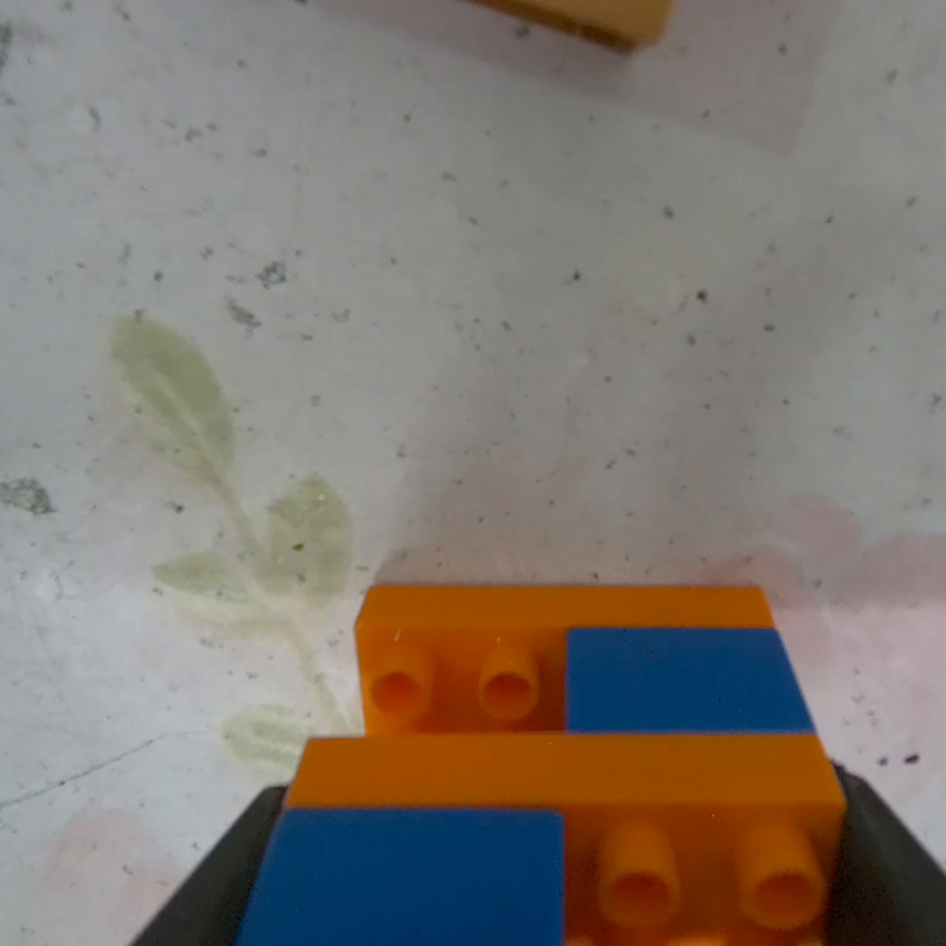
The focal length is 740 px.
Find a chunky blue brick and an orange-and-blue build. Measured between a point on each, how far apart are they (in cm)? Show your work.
Chunky blue brick: at (403, 914), depth ≈ 7.2 cm
Orange-and-blue build: at (573, 821), depth ≈ 8.3 cm
Difference across the image ≈ 1.7 cm
Depth difference = 8.3 − 7.2 = 1.1 cm
Total distance = √(difference across the image² + depth difference²) = √(1.7² + 1.1²) = 2.0 cm
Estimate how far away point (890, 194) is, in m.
0.098
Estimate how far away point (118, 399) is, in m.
0.112
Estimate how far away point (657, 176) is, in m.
0.099
